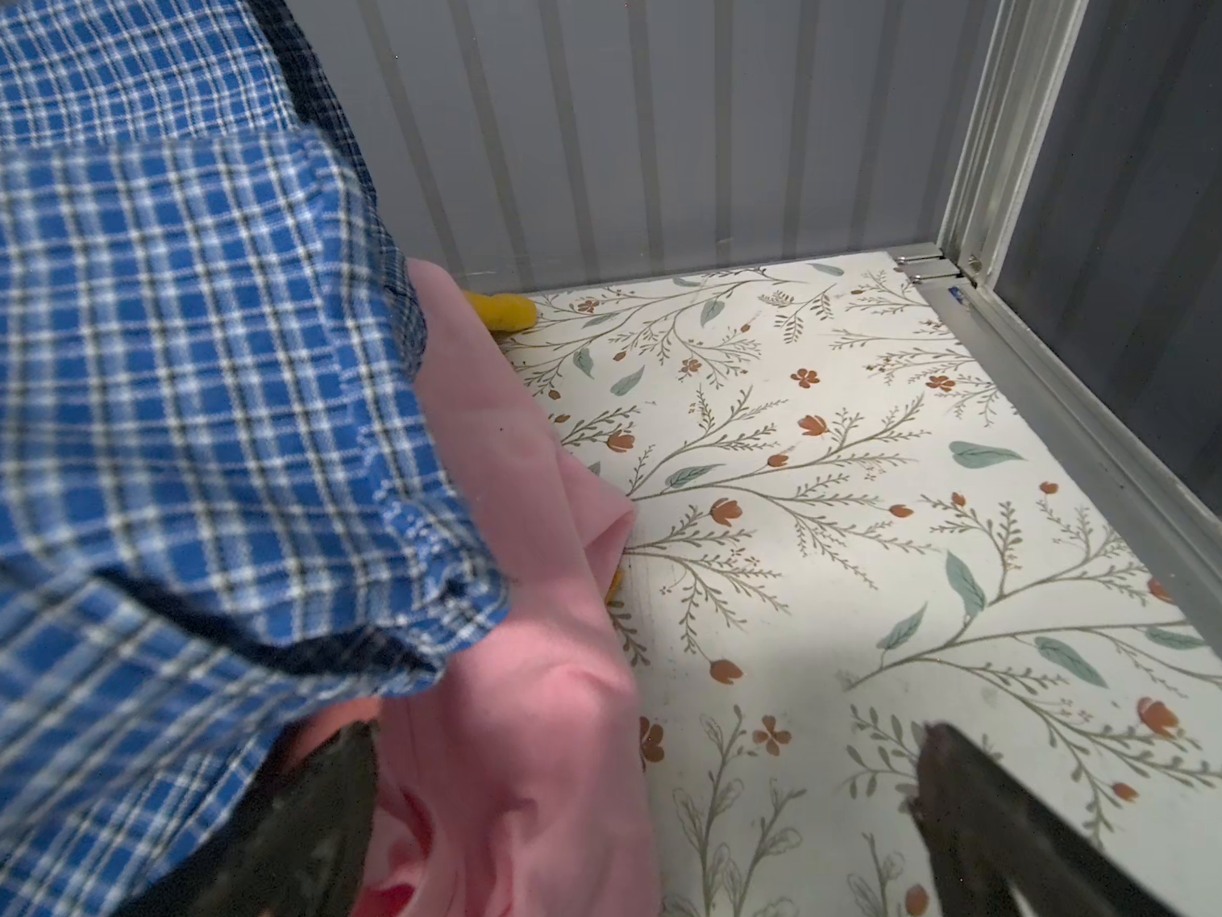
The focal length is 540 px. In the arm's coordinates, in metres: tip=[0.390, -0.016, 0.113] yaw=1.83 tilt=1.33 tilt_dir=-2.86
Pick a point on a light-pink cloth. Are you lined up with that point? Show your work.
Light-pink cloth: at (513, 839)
Where the gripper would land, going straight down: (674, 902)
Error right in the picture ~ -0.039 m
Error up in the picture ~ 0.005 m
Picture right, in the arm's axes = (cos(yaw), sin(yaw)) = (cos(1.83), sin(1.83)) = (-0.256, 0.967)
Picture up, in the arm's axes = (-sin(yaw), cos(yaw)) = (-0.967, -0.256)
Move = error right * picture right + error up * picture up = -0.039 * (-0.256, 0.967) + 0.005 * (-0.967, -0.256) = (0.005, -0.039) m
Goal = tip + move = (0.390, -0.016) + (0.005, -0.039) = (0.395, -0.055) m
Distance to move = sqrt(0.005**2 + (-0.039)**2) = 0.039 m
Lined up (within 0.02 m)? 0.039 >= 0.02, so no
